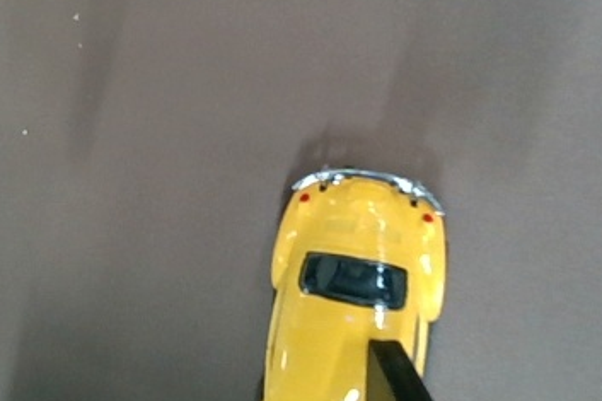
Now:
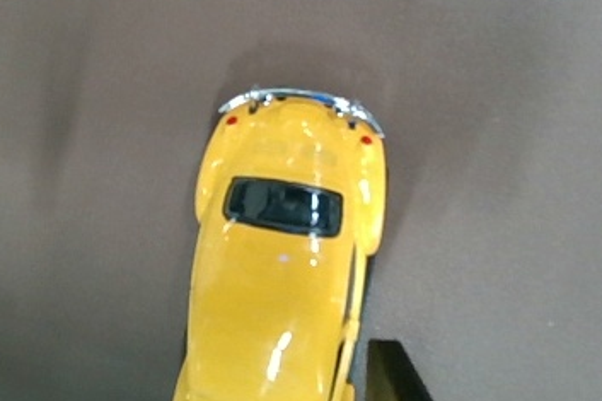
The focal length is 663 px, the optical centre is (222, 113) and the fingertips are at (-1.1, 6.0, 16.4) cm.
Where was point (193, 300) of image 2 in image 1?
[270, 359]
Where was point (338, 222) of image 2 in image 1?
[402, 295]
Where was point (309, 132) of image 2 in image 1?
[374, 210]
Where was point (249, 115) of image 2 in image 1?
[320, 193]
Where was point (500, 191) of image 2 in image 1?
[551, 261]
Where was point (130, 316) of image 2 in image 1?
[208, 366]
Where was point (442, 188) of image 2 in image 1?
[496, 257]
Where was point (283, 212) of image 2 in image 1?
[352, 285]
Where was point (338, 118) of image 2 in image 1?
[401, 197]
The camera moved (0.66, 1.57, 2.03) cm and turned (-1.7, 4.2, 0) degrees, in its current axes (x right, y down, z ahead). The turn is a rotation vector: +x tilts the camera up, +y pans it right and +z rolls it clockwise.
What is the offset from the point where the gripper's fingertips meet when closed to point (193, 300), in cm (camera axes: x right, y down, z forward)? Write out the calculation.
Match in image 1: (270, 359)
Lens distortion: small
Without the rotation = (270, 359) rotated by (1.7, -4.2, 0) degrees = (221, 336)
Parallax in y = 336 - 300 = 36 px
Pixels from centre = 336 - 113 = 223 px
Depth = (focal length * move down - pixels from centre * move ahead) / parallax = (663 * 1.57 - 223 * 2.03) / 36 = (1040.91 - 452.69) / 36 = 588.22 / 36 = 16.3 cm
Right of the camera = (x - centre x) * depth / focal length = (193 - 222) * 16.3 / 663 = -0.7 cm
Down from the camera = (y - centre y) * depth / focal length = (300 - 113) * 16.3 / 663 = 4.6 cm
From the fingertips = (right, down, depth) - fingertips = (-0.7, 4.6, 16.3) - (-1.1, 6.0, 16.4) = (0.4, -1.4, -0.1) cm
Between the fingers? maybe
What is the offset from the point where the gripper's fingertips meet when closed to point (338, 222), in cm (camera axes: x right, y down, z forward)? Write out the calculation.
Match in image 1: (402, 295)
Lens distortion: small
Without the rotation = (402, 295) rotated by (1.7, -4.2, 0) degrees = (350, 271)
Parallax in y = 271 - 222 = 49 px
Pixels from centre = 271 - 113 = 158 px
Depth = (focal length * move down - pixels from centre * move ahead) / parallax = (663 * 1.57 - 158 * 2.03) / 49 = (1040.91 - 320.74) / 49 = 720.17 / 49 = 14.7 cm
Right of the camera = (x - centre x) * depth / focal length = (338 - 222) * 14.7 / 663 = 2.6 cm
Down from the camera = (y - centre y) * depth / focal length = (222 - 113) * 14.7 / 663 = 2.4 cm
From the fingertips = (right, down, depth) - fingertips = (2.6, 2.4, 14.7) - (-1.1, 6.0, 16.4) = (3.7, -3.6, -1.7) cm
Between the fingers? no
